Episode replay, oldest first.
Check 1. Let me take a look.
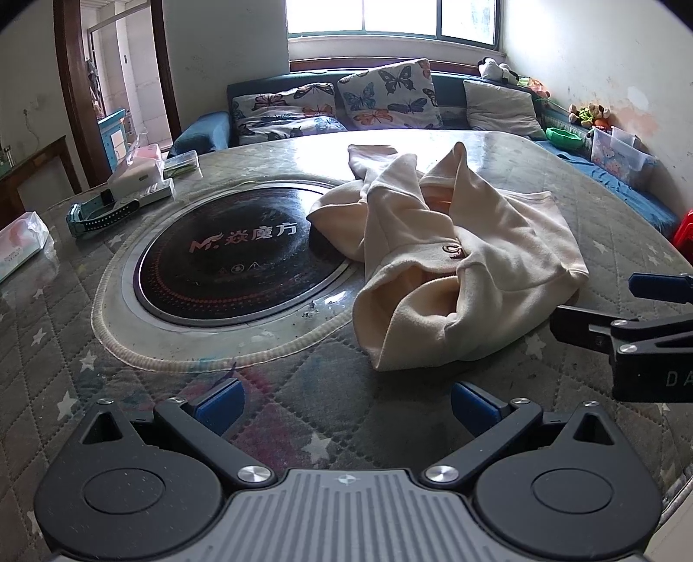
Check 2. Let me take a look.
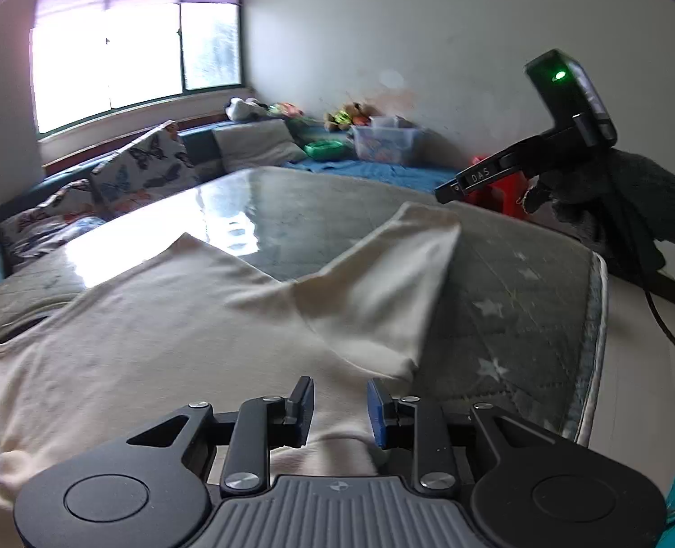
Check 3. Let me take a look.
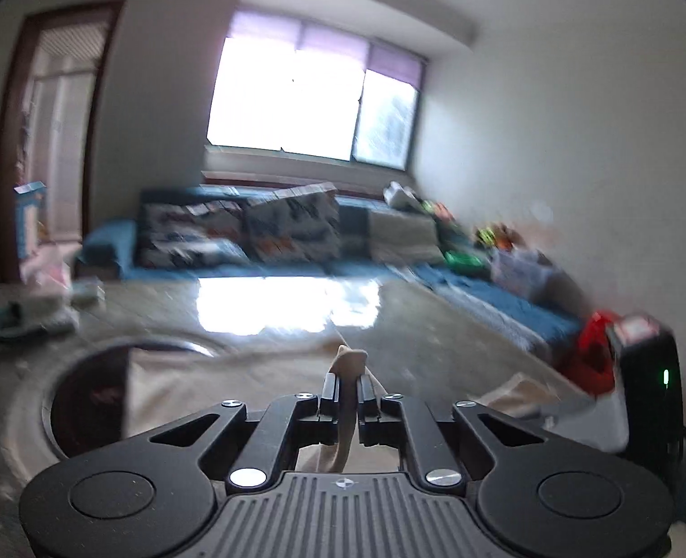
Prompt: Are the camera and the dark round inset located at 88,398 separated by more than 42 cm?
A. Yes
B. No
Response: B.

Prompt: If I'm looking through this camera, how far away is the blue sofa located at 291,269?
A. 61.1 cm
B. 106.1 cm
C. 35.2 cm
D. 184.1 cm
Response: D.

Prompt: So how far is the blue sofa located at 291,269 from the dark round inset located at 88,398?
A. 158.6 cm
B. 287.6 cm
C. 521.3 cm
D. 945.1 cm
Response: A.

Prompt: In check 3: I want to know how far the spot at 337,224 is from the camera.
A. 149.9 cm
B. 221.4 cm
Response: B.

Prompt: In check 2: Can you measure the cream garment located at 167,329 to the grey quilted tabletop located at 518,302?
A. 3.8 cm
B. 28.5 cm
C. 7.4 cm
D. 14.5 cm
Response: B.

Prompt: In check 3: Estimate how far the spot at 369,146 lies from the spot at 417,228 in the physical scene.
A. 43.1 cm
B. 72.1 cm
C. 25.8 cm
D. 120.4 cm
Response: D.

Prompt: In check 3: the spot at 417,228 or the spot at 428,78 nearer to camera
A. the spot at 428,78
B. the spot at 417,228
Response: B.

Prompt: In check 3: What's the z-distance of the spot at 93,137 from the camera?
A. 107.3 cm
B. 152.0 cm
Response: B.

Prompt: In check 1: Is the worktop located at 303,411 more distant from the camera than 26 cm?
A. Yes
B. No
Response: B.

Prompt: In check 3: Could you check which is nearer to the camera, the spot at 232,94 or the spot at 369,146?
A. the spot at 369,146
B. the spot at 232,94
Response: B.

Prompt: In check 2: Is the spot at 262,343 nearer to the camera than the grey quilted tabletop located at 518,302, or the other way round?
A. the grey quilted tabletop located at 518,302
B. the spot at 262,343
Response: B.

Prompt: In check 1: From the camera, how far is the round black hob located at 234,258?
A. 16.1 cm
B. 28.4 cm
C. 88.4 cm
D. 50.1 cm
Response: B.

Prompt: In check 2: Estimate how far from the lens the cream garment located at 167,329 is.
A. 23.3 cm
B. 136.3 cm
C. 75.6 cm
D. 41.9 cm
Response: A.

